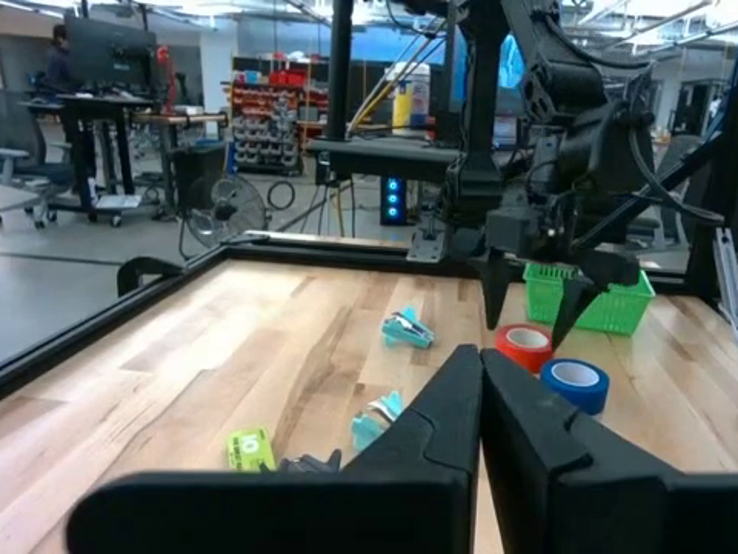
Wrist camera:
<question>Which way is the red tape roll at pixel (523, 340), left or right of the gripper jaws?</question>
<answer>Right</answer>
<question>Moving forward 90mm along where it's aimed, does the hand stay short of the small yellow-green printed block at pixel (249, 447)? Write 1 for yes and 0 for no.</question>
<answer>1</answer>
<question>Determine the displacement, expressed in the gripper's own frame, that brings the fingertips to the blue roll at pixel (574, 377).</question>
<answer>120mm to the right / 186mm down / 309mm forward</answer>
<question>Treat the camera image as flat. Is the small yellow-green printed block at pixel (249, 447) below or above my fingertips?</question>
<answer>Below</answer>
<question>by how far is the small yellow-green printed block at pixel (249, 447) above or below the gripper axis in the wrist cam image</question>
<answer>178mm down</answer>
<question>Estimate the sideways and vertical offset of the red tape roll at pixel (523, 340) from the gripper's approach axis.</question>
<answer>84mm to the right / 185mm down</answer>
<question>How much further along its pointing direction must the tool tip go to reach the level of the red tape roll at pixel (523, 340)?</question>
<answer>383mm</answer>
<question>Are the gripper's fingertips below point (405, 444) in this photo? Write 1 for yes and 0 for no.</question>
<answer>0</answer>
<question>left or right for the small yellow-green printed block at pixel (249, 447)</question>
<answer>Left</answer>
